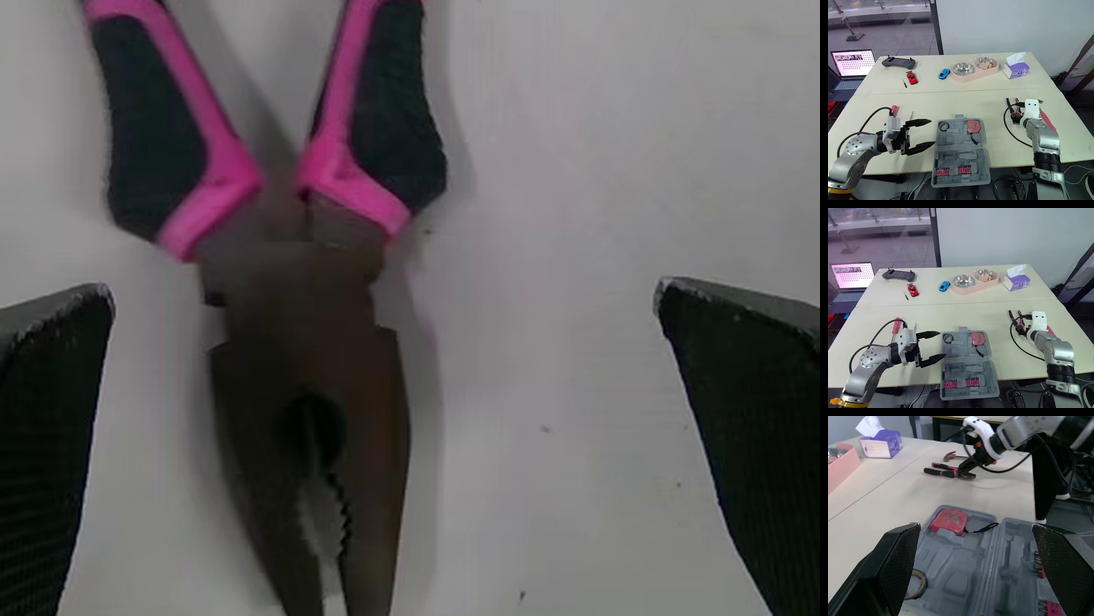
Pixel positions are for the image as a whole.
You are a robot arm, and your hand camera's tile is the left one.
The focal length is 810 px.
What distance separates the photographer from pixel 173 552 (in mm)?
116

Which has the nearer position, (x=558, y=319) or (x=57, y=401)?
(x=57, y=401)

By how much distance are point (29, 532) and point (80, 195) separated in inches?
2.76

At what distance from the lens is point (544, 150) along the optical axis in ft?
0.467

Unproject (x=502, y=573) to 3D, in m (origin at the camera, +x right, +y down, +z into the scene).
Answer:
(0.013, 0.038, 0.123)

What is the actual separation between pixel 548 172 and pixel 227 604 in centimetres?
8.6

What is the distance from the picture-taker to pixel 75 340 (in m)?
0.087

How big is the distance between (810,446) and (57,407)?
0.072 meters

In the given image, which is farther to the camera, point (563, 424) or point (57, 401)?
point (563, 424)

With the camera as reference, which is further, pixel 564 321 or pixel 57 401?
pixel 564 321

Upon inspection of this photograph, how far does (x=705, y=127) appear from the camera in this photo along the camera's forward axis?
0.494 feet

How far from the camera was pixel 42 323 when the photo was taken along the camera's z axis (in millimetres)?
76

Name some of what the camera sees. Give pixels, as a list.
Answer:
- black-and-pink pliers (273, 201)

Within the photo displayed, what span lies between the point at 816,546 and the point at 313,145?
7.9cm

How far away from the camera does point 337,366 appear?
0.116 m

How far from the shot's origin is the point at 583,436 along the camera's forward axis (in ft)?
0.427

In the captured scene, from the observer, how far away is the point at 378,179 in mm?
117

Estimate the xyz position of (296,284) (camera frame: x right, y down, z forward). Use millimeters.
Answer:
(-17, -4, 118)
